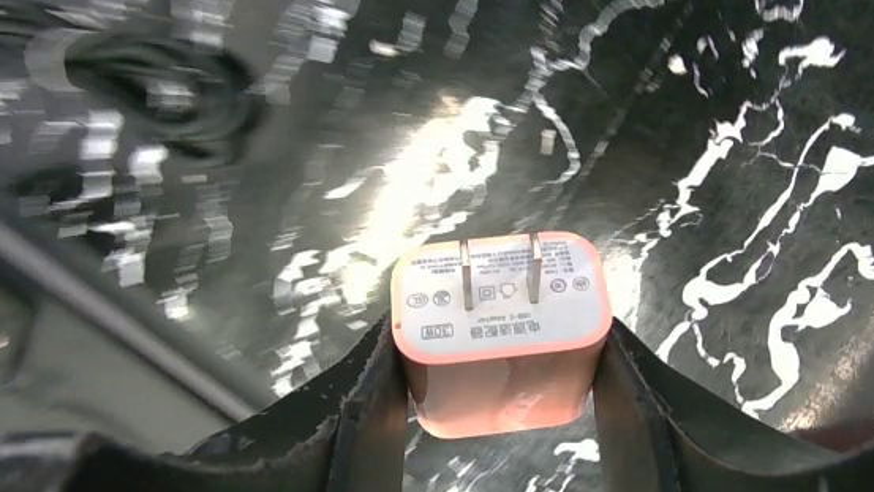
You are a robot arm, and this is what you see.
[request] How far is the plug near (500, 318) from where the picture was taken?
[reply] 114 millimeters.
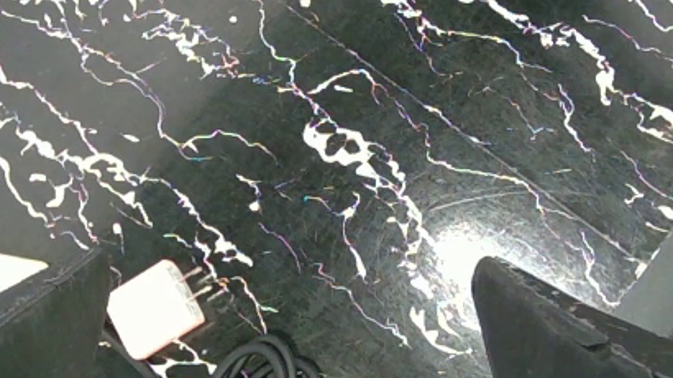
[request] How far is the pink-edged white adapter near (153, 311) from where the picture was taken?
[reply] 364 millimeters.
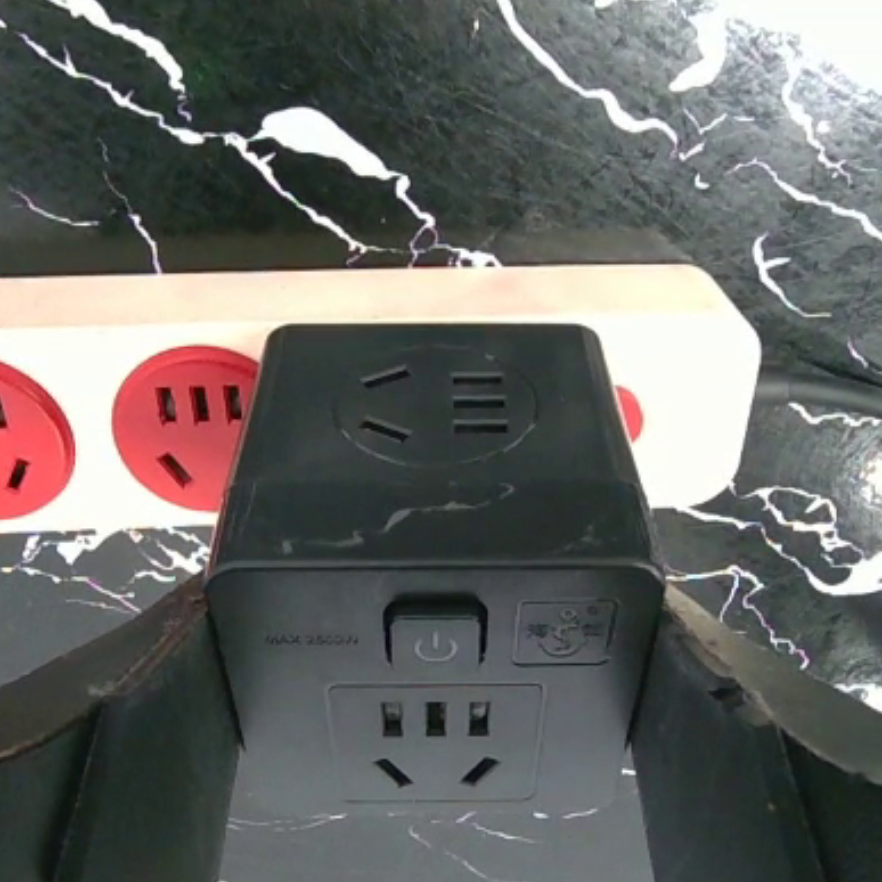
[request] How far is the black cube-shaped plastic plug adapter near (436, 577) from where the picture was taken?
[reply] 112 millimeters.
